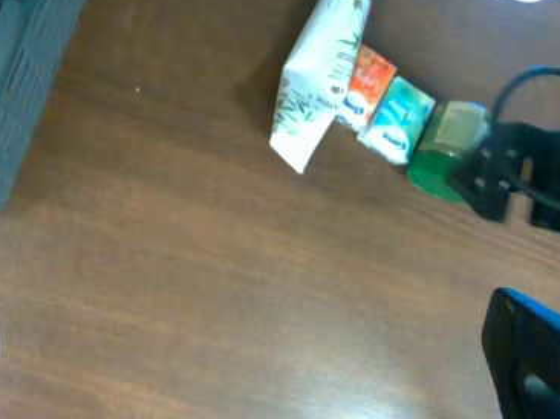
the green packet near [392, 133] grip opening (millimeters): 50
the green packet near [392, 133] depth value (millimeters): 488
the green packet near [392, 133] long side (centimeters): 7.5
